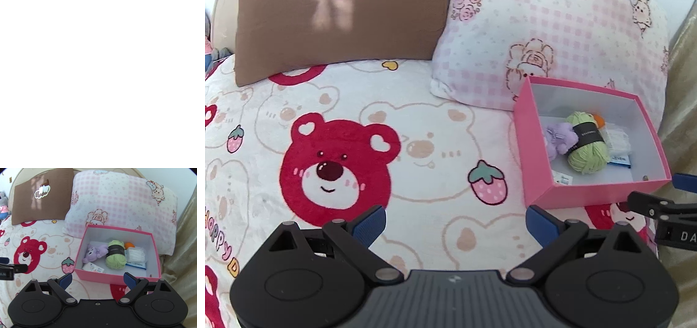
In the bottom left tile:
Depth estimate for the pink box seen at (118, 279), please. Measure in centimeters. 28.0 cm
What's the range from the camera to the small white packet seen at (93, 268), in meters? 0.353 m
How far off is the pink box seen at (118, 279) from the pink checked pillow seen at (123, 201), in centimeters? 33.9 cm
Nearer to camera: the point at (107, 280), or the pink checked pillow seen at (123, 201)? the point at (107, 280)
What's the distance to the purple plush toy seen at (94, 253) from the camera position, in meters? 0.360 m
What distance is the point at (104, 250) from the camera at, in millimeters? 345 mm
